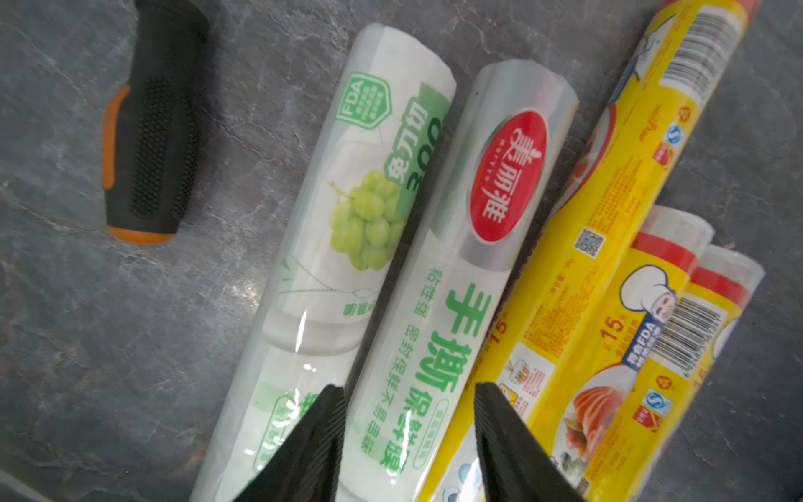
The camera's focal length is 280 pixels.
To grasp the red oval label, what opening width is needed? Use a full sentence.
=> From the image, the width of the red oval label is estimated at 1.0in.
What distance is there between the black-and-orange screwdriver handle @ (147, 143) and the red oval label @ (509, 174)? Use a full sentence.
=> Between the black-and-orange screwdriver handle and the red oval label, the distance is 5.8in.
